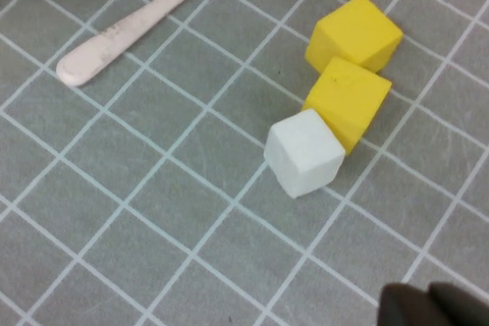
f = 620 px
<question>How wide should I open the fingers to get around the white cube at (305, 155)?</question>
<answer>It measures about 41 mm.</answer>
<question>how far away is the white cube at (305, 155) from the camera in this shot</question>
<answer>Maybe 330 mm.</answer>
